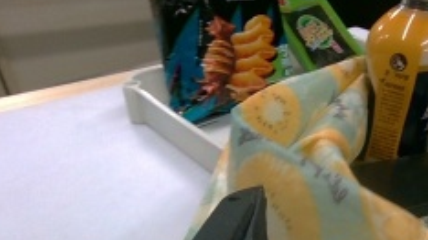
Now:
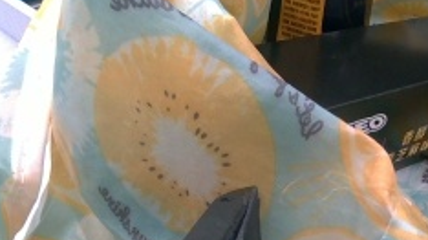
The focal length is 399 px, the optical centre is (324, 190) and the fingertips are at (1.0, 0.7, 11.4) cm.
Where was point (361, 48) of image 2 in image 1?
[422, 168]
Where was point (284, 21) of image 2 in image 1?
[371, 147]
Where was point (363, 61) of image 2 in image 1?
[423, 177]
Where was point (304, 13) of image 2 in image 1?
[385, 143]
